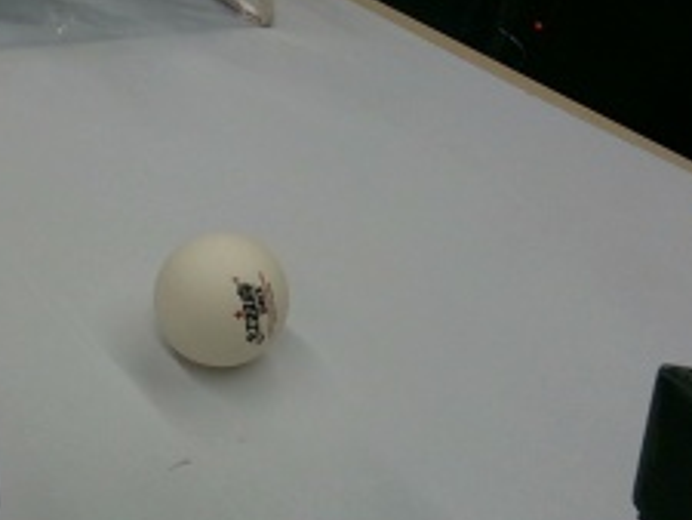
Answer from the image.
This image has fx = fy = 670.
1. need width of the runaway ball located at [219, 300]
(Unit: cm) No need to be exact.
Looks like 4 cm.
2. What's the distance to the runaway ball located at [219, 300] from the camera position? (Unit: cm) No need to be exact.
It's 18 cm away.
